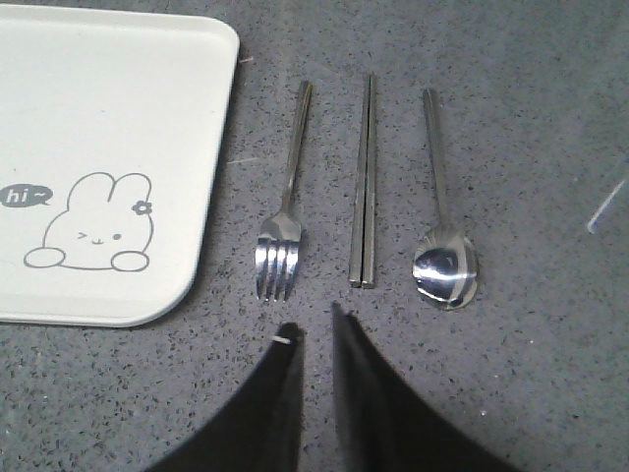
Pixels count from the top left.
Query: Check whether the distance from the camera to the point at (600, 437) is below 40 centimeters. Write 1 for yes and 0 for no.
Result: 1
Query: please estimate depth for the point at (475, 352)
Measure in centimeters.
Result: 25.0
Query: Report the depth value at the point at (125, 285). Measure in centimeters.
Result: 26.1
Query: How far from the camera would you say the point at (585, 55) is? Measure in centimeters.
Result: 40.4
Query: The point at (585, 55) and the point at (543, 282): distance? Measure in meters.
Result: 0.235
